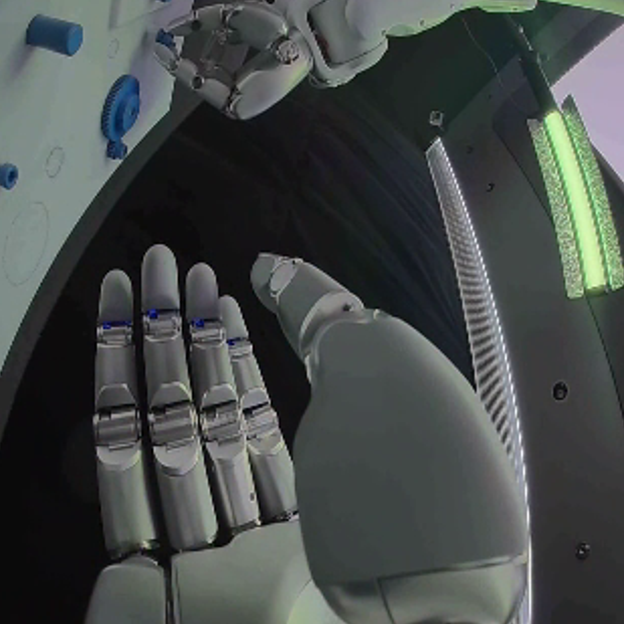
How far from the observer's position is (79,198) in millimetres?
229

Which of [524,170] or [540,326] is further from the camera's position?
[524,170]

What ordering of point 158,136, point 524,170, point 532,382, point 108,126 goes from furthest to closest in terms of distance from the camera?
point 524,170 → point 532,382 → point 158,136 → point 108,126

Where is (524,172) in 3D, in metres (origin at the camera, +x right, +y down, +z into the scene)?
(1.869, -1.064, 1.905)

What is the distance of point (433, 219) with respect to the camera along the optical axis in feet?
7.993

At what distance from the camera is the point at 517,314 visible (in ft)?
5.732

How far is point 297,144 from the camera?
136.7 centimetres

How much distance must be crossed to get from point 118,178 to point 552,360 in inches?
88.64

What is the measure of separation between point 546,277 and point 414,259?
1043mm

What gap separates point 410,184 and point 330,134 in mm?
1029

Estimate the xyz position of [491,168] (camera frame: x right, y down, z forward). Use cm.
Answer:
(176.2, -119.6, 225.3)

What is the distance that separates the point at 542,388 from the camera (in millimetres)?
1437

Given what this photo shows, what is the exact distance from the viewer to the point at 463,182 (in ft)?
8.458

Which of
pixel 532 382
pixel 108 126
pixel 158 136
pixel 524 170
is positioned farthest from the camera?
pixel 524 170

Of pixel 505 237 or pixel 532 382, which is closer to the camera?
pixel 532 382

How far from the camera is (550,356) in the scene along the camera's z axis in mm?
1440

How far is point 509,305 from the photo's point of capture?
72.06 inches

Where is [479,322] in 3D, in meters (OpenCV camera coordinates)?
(1.410, 0.032, 2.036)

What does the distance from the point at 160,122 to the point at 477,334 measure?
234.1 cm

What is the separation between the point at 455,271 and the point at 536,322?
903 millimetres

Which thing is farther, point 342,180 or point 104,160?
point 342,180

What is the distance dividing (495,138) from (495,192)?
0.570 meters

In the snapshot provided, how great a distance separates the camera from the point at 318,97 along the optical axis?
5.718ft
